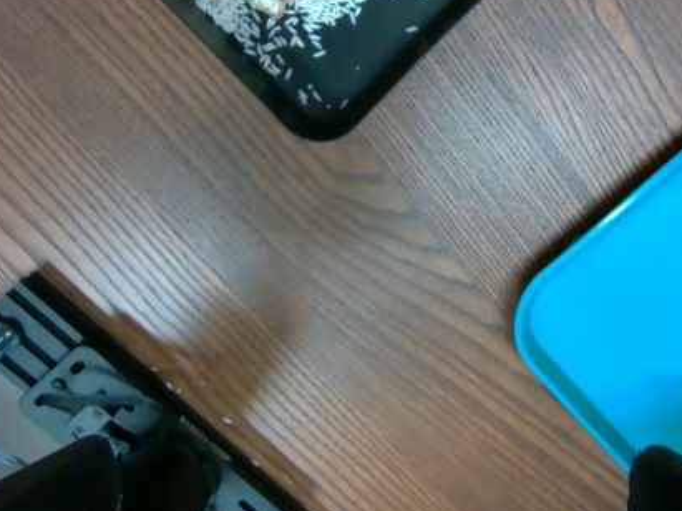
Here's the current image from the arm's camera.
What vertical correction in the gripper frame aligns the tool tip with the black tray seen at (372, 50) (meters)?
0.054 m up.
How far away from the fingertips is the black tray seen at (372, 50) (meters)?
0.262 m.
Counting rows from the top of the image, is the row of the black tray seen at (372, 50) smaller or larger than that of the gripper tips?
Smaller.
